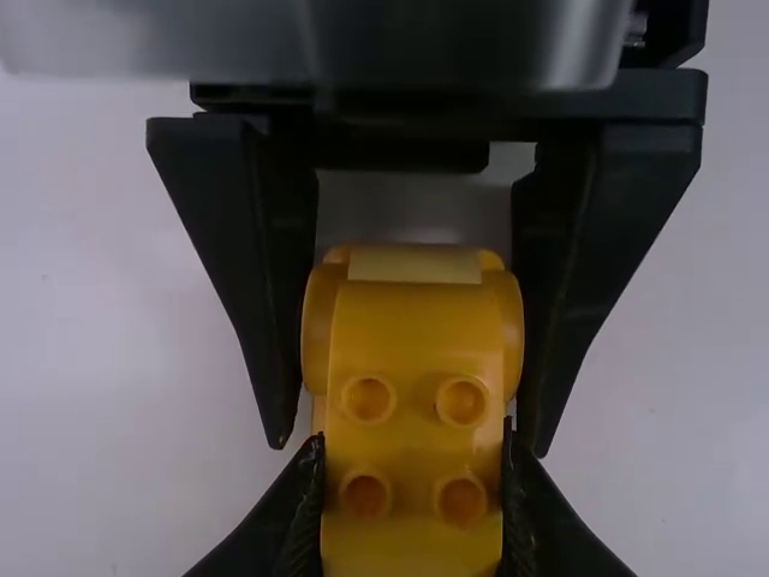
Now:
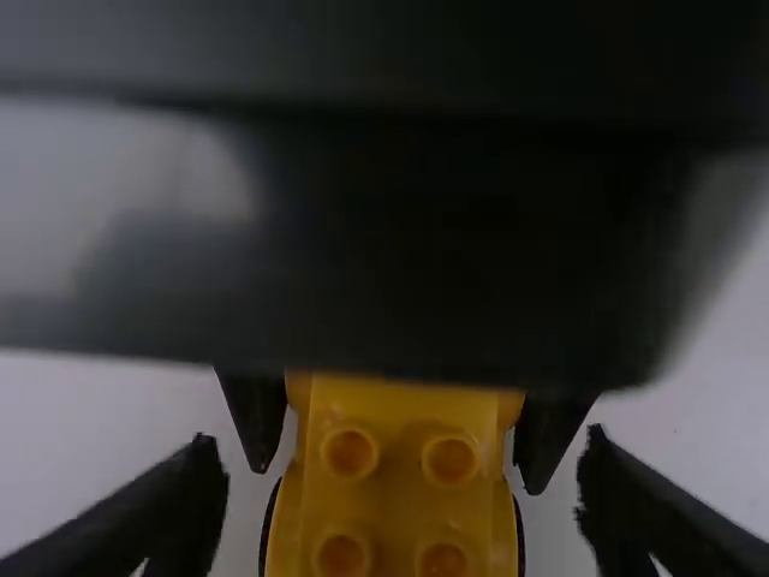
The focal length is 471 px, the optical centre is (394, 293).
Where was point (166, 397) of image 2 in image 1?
[173, 396]
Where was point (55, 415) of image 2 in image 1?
[64, 417]
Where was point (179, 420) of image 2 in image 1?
[185, 417]
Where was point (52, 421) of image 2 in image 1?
[60, 423]
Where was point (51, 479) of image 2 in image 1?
[57, 481]
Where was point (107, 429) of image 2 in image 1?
[114, 429]
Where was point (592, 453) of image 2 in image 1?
on the gripper
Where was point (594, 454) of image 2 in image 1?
on the gripper
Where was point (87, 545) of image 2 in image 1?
on the gripper
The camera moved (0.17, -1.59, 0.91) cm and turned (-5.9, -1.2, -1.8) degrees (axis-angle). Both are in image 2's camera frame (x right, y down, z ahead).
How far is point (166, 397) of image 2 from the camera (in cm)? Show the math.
Match in image 1: (173, 396)
Lens distortion: small
With the camera's turn undone = (173, 396) rotated by (5.9, 1.2, 1.8) degrees = (186, 339)
Disparity in y = 339 - 397 = -58 px
Pixels from centre = 339 - 293 = 46 px
Depth = (focal length · move down - pixels from centre · move ahead) / disparity = (471 · (-1.59) - 46 · 0.91) / (-58) = (-748.89 - 41.86) / (-58) = -790.75 / (-58) = 13.6 cm
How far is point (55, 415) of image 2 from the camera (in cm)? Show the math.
Match in image 1: (64, 417)
Lens distortion: small
With the camera's turn undone = (64, 417) rotated by (5.9, 1.2, 1.8) degrees = (82, 355)
Disparity in y = 355 - 415 = -60 px
Pixels from centre = 355 - 293 = 62 px
Depth = (focal length · move down - pixels from centre · move ahead) / disparity = (471 · (-1.59) - 62 · 0.91) / (-60) = (-748.89 - 56.42) / (-60) = -805.31 / (-60) = 13.4 cm
